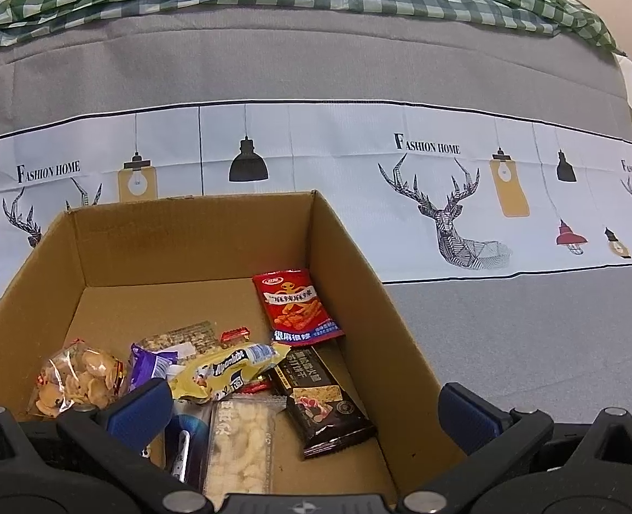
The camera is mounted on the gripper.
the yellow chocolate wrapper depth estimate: 27.9 centimetres
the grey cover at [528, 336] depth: 44.6 centimetres
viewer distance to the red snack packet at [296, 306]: 40.9 centimetres
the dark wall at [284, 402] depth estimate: no dark wall visible
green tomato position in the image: no green tomato in this image
